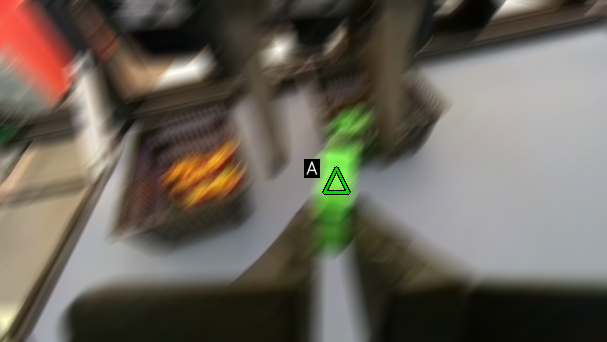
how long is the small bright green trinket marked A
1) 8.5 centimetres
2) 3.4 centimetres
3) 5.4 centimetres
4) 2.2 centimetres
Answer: 2)
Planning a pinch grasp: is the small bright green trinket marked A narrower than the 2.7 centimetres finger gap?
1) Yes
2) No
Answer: 1)
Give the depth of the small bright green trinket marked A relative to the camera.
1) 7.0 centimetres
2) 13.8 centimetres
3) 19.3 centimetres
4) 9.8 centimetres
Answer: 4)
